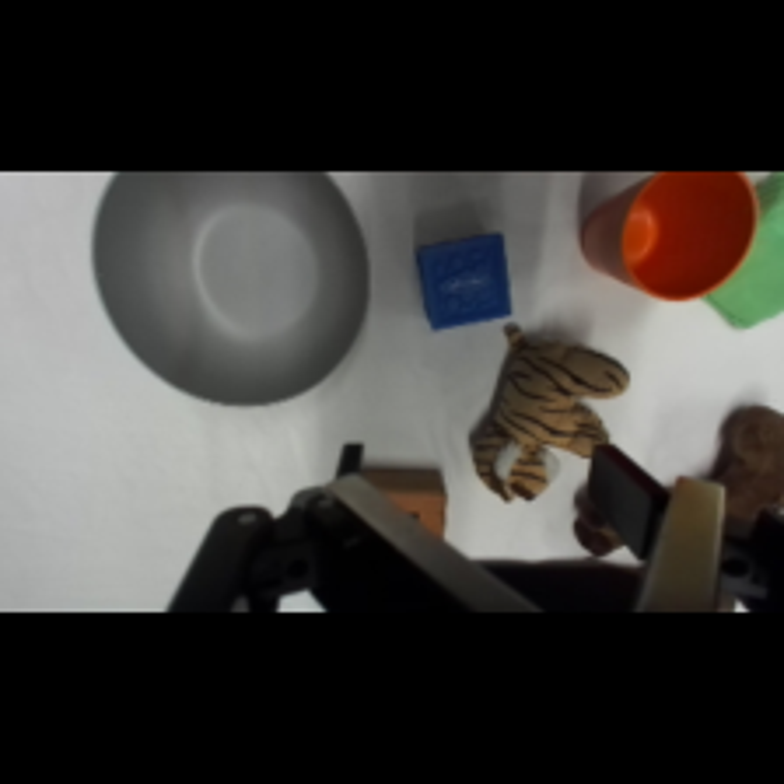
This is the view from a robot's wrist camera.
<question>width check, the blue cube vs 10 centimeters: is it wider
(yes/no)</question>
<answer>No.</answer>
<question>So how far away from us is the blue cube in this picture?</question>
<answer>28.9 centimeters.</answer>
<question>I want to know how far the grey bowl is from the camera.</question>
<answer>33.5 centimeters.</answer>
